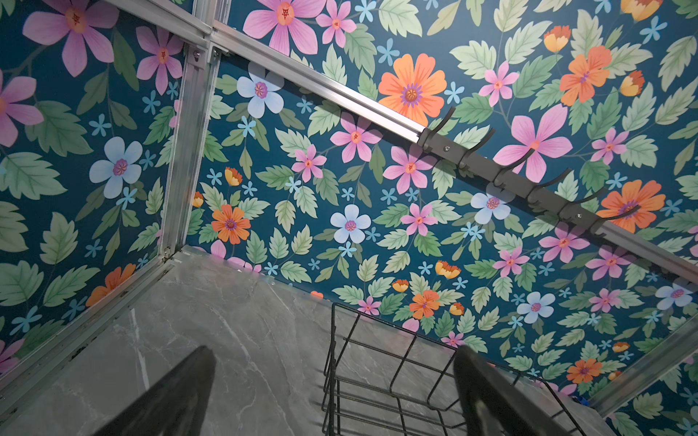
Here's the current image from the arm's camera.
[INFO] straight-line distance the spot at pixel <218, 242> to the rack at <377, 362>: 420 mm.
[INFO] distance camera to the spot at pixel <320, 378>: 408 mm.
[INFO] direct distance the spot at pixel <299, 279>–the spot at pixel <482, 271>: 433 mm.
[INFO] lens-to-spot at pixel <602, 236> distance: 482 mm.
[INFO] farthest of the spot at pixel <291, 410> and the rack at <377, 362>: The rack at <377, 362>.
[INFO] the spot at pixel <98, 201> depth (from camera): 341 mm.
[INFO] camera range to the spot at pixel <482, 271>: 570 mm.
